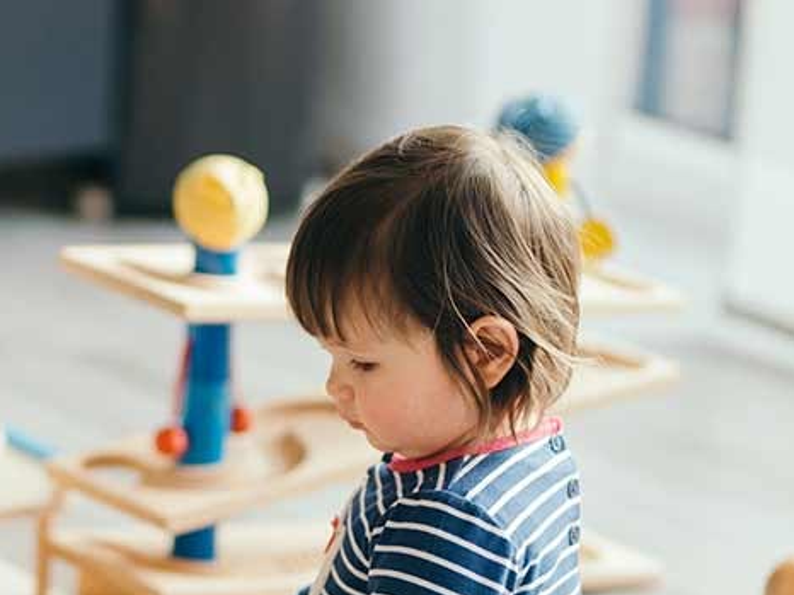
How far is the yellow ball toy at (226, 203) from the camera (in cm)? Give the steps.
Opposite edges: (220, 154), (220, 252)
Actual span ~ 6.8 cm
Span in pixels = 252 - 154 = 98 px
Focal length ~ 3810 px
Depth = focal length * actual span / span in pixels = 3810 * 6.8 / 98 = 264.4 cm
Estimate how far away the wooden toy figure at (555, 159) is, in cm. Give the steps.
Opposite edges: (509, 99), (612, 253)
Actual span ~ 13.6 cm
Span in pixels = sqrt((612 - 509)**2 + (253 - 99)**2) = 185 px
Depth = focal length * actual span / span in pixels = 3810 * 13.6 / 185 = 280.1 cm
